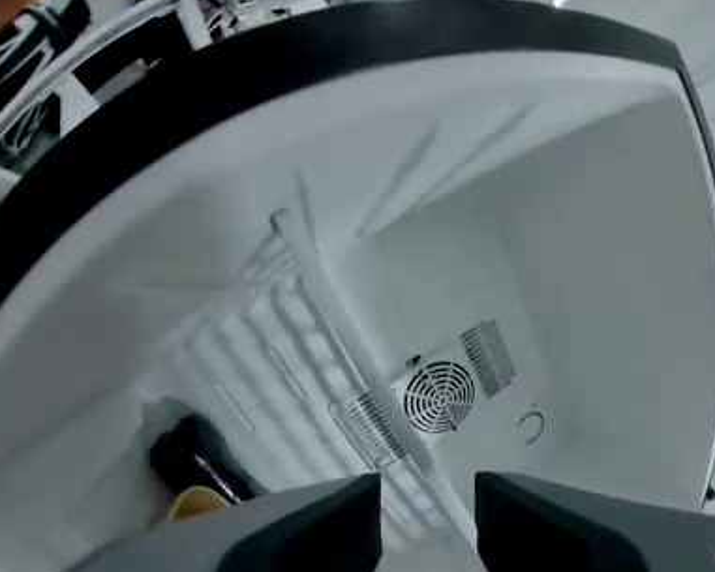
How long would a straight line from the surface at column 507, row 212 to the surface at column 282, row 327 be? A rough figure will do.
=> 23 centimeters
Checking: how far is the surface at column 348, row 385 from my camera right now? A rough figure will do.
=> 26 centimeters
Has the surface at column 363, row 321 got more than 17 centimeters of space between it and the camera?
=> yes
